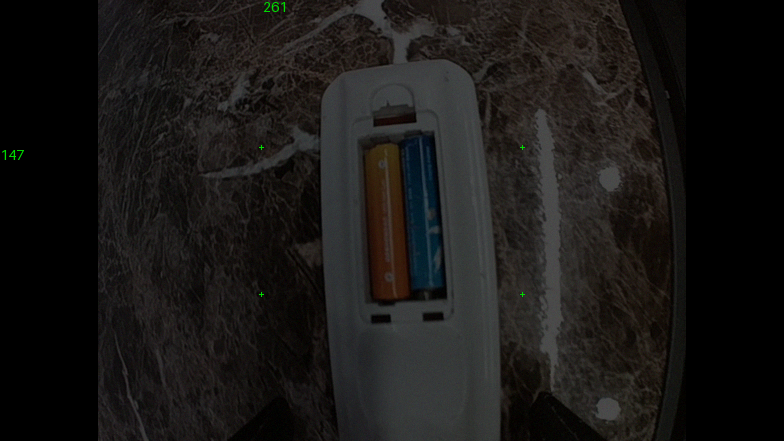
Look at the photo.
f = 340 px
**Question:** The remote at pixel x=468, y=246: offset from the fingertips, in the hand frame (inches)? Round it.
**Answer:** right by 1 in / up by 2 in / forward by 0 in

